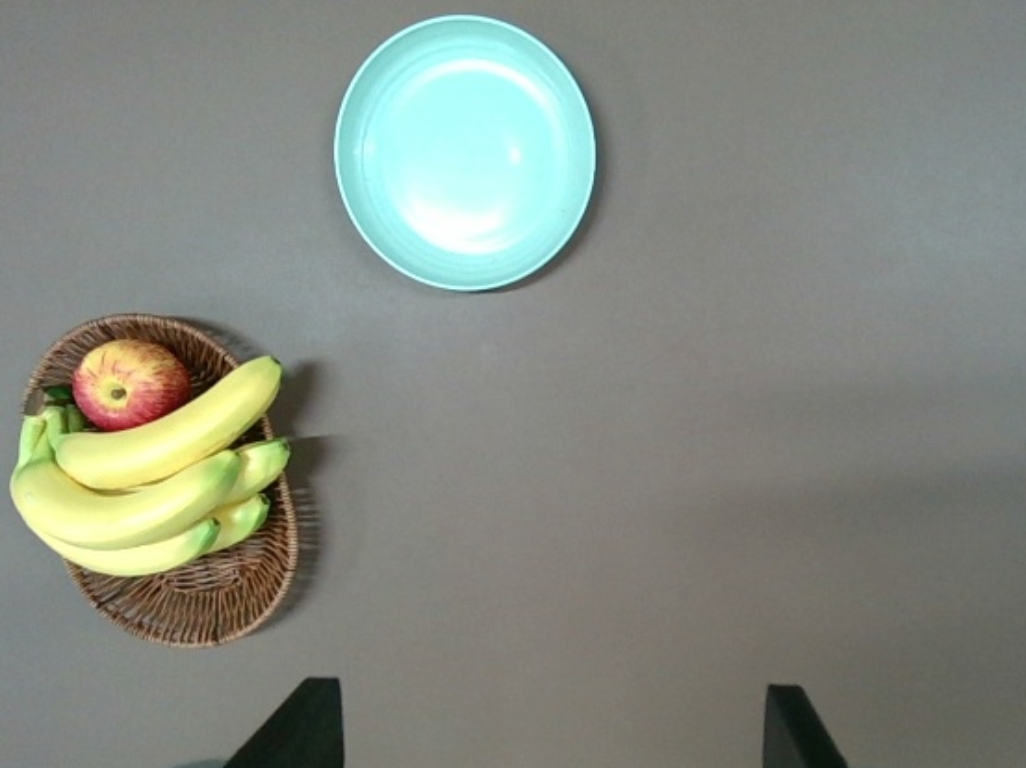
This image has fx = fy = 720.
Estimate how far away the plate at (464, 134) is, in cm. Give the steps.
Physical span ~ 19.6 cm
Edges: (334, 153), (594, 153)
Apparent span = 594 - 334 = 260 px
Distance = focal length * physical span / apparent span = 720 * 19.6 / 260 = 54.3 cm
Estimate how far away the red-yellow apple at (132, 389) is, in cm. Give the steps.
Physical span ~ 6.4 cm
Edges: (114, 340), (144, 421)
Apparent span = sqrt((144 - 114)**2 + (421 - 340)**2) = 86 px
Distance = focal length * physical span / apparent span = 720 * 6.4 / 86 = 53.6 cm
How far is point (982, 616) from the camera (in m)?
0.620
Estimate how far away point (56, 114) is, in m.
0.561
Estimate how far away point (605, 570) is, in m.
0.619
